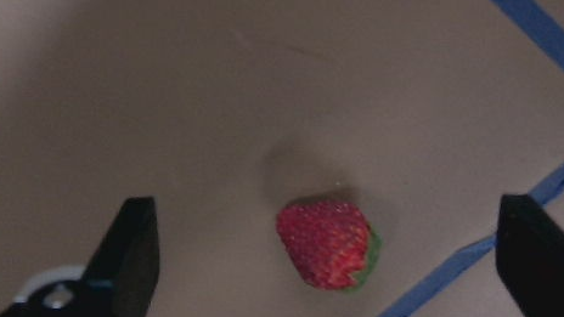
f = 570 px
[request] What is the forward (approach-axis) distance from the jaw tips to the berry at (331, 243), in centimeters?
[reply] 3.4
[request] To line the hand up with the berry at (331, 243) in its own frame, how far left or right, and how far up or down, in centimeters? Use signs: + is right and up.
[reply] [0.4, -2.7]
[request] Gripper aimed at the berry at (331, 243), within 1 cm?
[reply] No.
